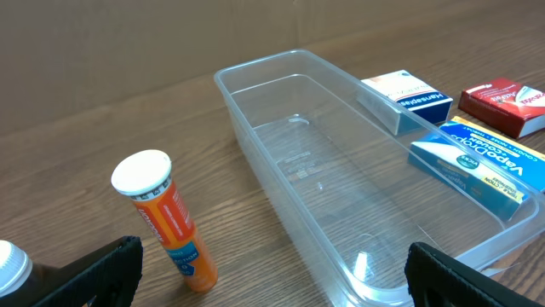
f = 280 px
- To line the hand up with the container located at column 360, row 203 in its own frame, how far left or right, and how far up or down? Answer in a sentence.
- Move the gripper 91mm right and 101mm down.
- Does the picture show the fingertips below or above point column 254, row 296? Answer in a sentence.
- The fingertips appear above point column 254, row 296 in the picture.
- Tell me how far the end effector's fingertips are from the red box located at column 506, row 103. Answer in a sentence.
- The red box is 400mm away.
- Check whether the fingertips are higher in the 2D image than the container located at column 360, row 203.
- No.
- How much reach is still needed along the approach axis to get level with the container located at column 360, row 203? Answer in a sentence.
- I'd say 168mm.
